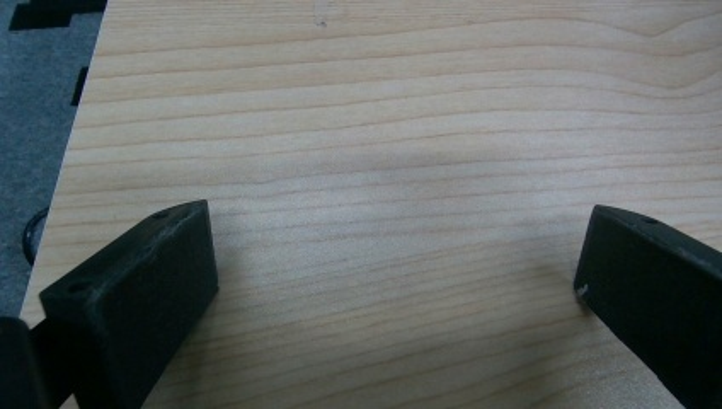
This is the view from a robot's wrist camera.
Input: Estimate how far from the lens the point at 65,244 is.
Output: About 11.0cm
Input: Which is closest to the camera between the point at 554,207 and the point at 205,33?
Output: The point at 554,207
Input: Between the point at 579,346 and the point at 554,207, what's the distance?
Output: About 4.1cm
